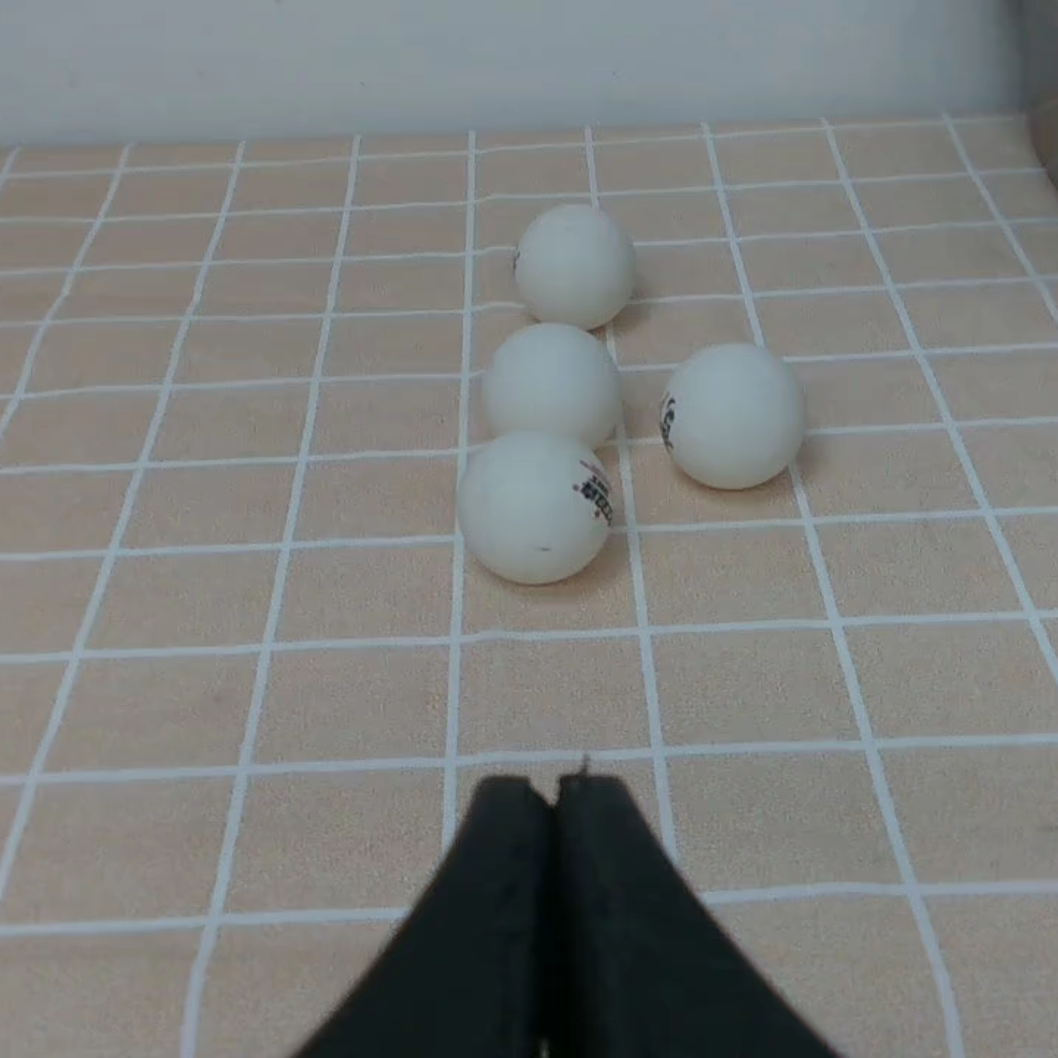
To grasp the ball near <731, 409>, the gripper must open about 3.9 cm.
